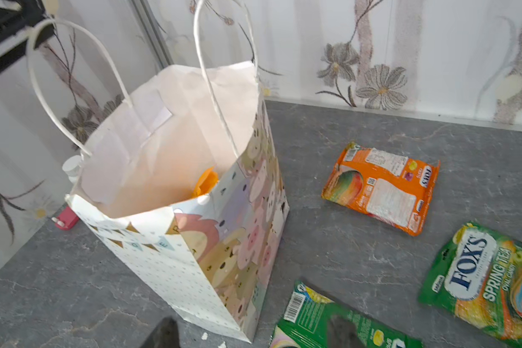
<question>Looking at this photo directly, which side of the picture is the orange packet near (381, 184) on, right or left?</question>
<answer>right</answer>
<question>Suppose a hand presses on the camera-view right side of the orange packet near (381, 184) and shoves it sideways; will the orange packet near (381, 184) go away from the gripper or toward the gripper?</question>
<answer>toward the gripper</answer>
